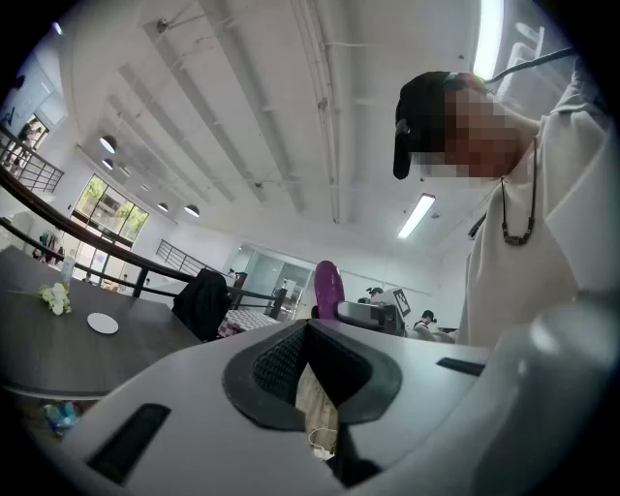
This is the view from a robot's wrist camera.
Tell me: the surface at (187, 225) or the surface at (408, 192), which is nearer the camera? The surface at (408, 192).
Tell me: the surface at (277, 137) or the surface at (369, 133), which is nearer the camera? The surface at (369, 133).
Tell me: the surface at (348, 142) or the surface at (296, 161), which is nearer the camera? The surface at (348, 142).
